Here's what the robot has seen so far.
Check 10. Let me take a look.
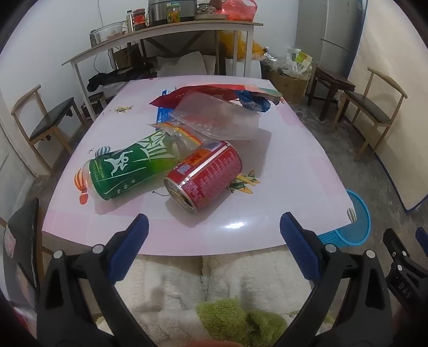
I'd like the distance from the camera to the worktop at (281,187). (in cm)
The worktop at (281,187) sits 23.2 cm from the camera.
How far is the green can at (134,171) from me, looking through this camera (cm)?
The estimated depth of the green can at (134,171) from the camera is 20.5 cm.
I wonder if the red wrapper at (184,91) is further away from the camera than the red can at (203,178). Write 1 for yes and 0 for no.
1
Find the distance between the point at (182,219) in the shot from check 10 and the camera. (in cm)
The depth of the point at (182,219) in the shot from check 10 is 20.2 cm.
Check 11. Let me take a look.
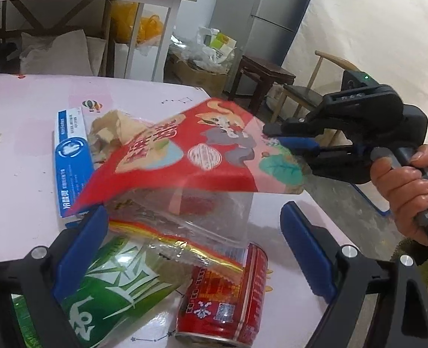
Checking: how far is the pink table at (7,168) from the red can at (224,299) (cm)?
Straight-line distance, the pink table at (7,168) to the red can at (224,299): 29.8 cm.
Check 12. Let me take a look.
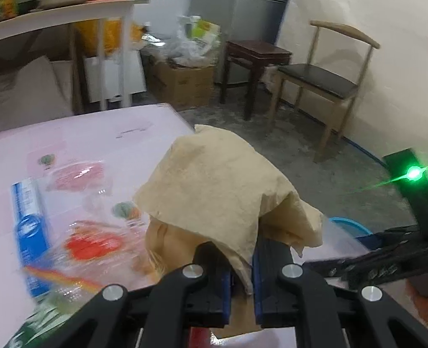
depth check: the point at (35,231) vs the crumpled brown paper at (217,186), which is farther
Looking at the point at (35,231) and the crumpled brown paper at (217,186), the one further back is the point at (35,231).
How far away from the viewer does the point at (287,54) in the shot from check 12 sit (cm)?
The distance between the lens and the point at (287,54) in the shot from check 12 is 140.9 cm.
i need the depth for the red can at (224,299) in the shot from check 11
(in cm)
The red can at (224,299) in the shot from check 11 lies at roughly 14.5 cm from the camera.
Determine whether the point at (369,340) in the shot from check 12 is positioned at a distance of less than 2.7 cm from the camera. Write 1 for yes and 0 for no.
0
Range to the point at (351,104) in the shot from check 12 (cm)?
The point at (351,104) in the shot from check 12 lies at roughly 132.7 cm from the camera.
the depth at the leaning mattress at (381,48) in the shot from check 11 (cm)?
The range from the camera to the leaning mattress at (381,48) in the shot from check 11 is 111.0 cm.
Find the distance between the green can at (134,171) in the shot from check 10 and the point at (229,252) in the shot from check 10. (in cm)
As the crow flies, the green can at (134,171) in the shot from check 10 to the point at (229,252) in the shot from check 10 is 16.1 cm.
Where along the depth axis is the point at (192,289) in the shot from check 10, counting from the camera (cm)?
The point at (192,289) in the shot from check 10 has a depth from the camera of 19.4 cm.
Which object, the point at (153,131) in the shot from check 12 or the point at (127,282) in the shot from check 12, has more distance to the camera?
In terms of distance to the camera, between the point at (153,131) in the shot from check 12 and the point at (127,282) in the shot from check 12 the larger belongs to the point at (153,131) in the shot from check 12.
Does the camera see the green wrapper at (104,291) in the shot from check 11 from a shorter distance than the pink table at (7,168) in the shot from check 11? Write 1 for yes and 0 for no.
1
